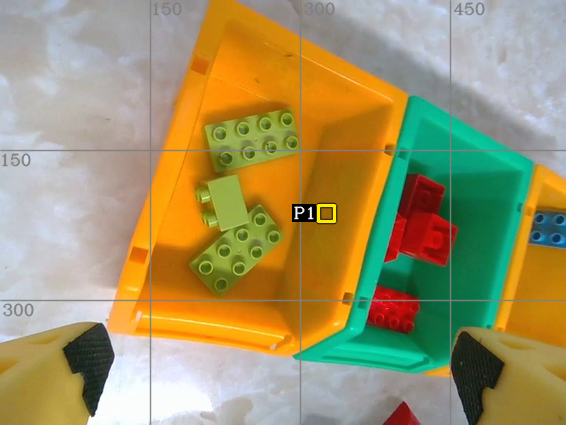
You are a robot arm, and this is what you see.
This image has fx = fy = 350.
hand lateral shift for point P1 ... right: 31 millimetres
